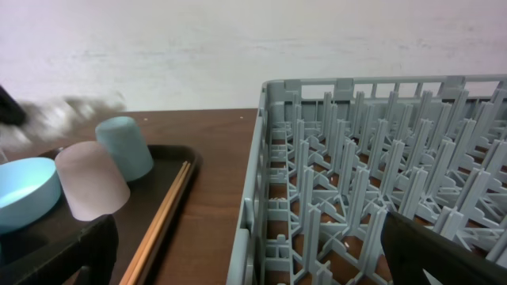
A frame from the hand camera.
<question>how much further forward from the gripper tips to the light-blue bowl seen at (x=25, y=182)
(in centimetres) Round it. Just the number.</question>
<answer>25</answer>
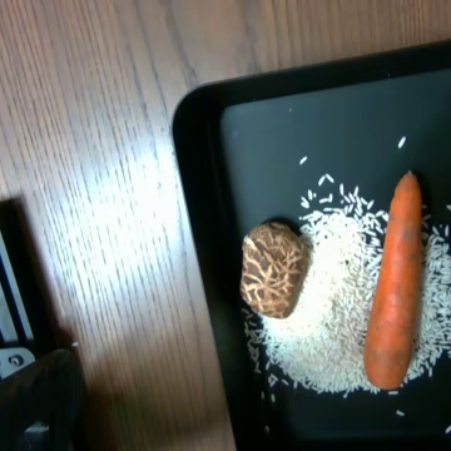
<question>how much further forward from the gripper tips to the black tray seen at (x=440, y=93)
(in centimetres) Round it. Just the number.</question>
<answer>18</answer>
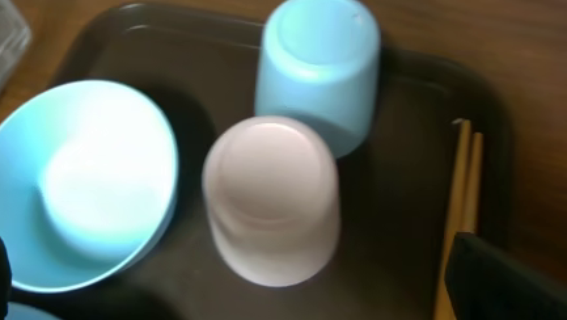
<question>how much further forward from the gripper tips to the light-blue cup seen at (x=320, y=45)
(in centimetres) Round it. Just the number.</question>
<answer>13</answer>
